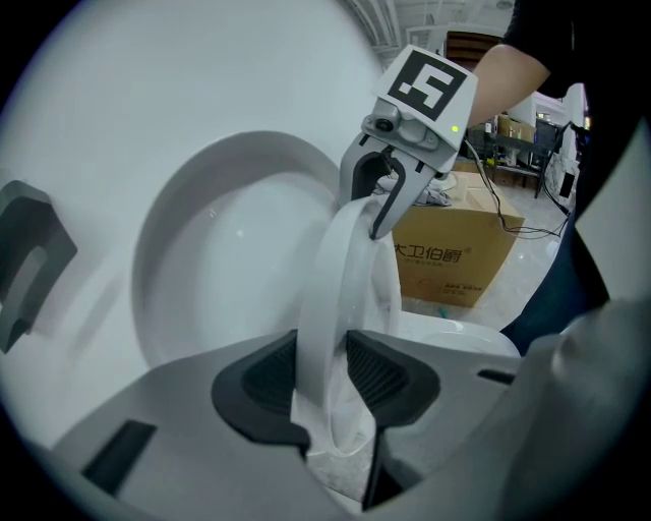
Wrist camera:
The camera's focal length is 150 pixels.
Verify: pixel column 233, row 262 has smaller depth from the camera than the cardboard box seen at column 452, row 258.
Yes
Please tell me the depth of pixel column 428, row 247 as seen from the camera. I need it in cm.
62.7
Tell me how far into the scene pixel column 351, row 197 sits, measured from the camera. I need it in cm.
17.1
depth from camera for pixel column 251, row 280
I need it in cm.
12.7
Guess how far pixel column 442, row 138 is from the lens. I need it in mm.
97
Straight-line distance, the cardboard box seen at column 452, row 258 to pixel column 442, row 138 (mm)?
714
